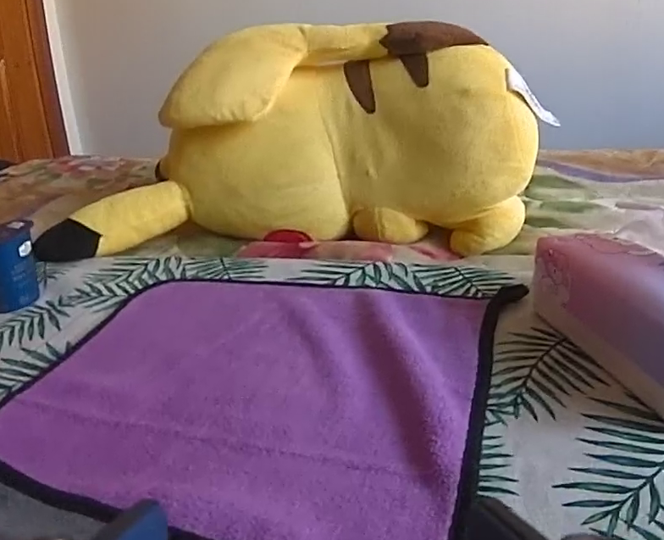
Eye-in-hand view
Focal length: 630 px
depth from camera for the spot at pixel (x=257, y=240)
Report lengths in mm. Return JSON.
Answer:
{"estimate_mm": 629}
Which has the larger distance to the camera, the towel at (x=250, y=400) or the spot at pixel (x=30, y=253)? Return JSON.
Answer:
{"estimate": "spot at pixel (x=30, y=253)"}
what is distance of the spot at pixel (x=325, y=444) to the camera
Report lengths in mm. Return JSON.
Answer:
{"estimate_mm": 302}
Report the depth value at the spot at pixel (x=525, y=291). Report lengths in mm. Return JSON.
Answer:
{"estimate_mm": 438}
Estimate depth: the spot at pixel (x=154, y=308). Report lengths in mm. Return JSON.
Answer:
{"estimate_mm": 464}
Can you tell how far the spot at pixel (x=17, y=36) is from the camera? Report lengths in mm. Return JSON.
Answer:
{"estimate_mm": 1652}
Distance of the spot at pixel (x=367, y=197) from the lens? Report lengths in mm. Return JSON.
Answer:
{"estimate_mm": 606}
